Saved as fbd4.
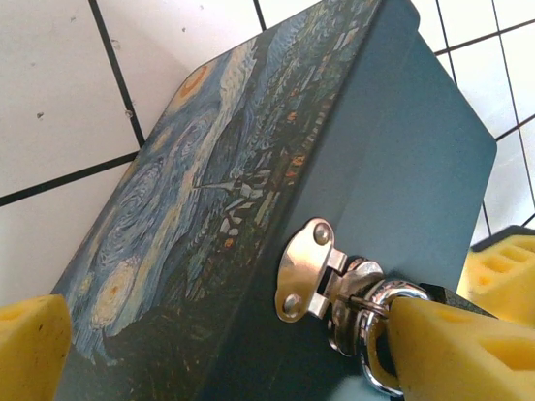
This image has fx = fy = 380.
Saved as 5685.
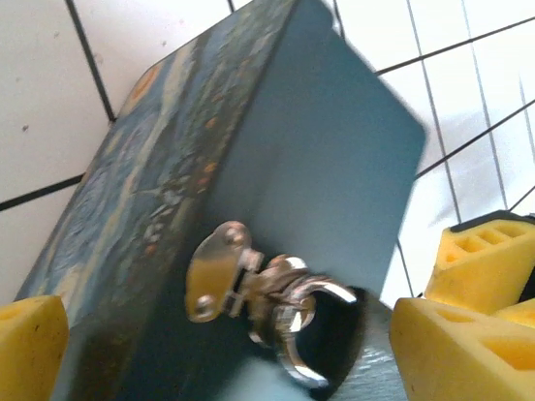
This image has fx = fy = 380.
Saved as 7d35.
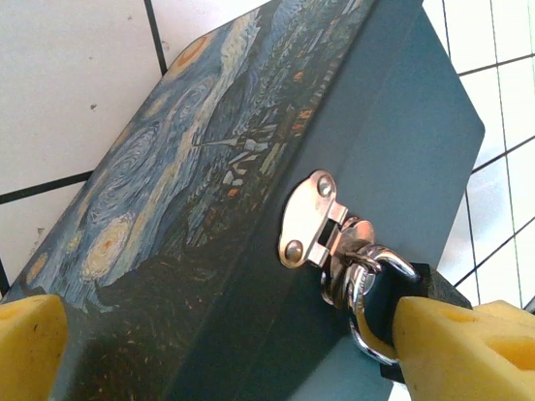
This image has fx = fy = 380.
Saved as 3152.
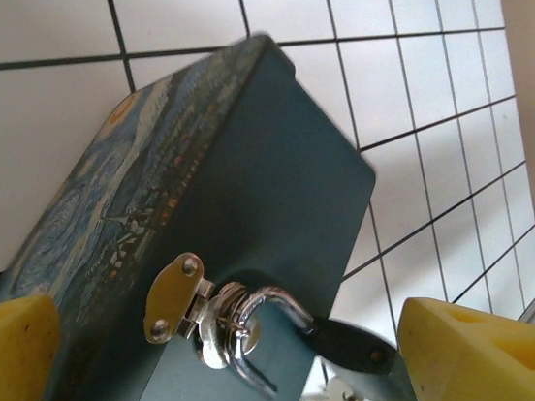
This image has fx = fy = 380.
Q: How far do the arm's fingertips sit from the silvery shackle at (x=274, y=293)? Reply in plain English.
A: Measured from the fingertips, the silvery shackle at (x=274, y=293) is 0.8 inches away.
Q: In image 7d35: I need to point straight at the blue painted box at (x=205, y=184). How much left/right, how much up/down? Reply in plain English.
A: Centering the claw on the blue painted box at (x=205, y=184) means moving it 0.2 inches to the left and 1.0 inches up.
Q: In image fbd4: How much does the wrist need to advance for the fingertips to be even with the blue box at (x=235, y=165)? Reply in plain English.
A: Looking down the gripper's axis, the fingertips are behind the blue box at (x=235, y=165) by 1.1 inches.
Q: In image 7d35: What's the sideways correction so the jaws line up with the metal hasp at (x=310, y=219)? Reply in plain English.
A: The arm's lateral step to align the jaws with the metal hasp at (x=310, y=219) is 0.7 inches to the right.
